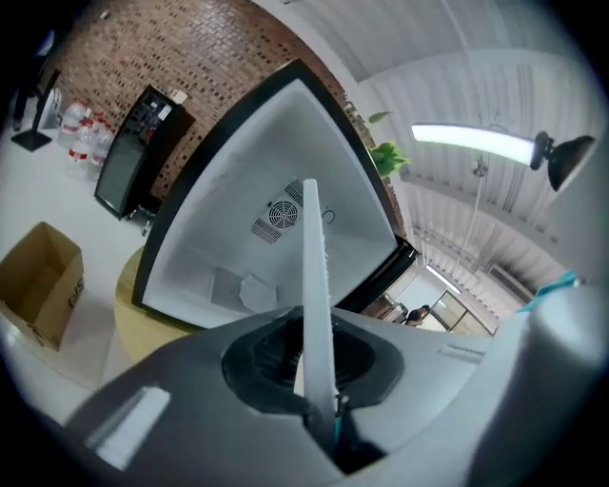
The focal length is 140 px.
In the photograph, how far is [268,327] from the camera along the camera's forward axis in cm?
7.4

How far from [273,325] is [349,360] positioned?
5.0 centimetres

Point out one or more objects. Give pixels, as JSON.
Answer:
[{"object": "shelf", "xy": [314, 257]}]

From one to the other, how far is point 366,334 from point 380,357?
0.70 inches

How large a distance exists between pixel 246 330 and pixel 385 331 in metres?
0.078

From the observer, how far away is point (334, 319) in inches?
3.27

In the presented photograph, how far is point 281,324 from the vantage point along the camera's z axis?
78 millimetres

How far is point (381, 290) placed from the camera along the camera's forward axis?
31.4 centimetres

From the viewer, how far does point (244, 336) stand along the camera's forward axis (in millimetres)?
65

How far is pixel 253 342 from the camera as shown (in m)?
0.063

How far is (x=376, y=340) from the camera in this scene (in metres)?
0.060

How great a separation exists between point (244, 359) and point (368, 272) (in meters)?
0.330

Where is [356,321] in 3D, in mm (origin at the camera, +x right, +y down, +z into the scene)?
(30, 50, 80)

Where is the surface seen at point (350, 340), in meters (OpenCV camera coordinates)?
(0.023, 0.054, 0.066)

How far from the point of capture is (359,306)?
324 mm
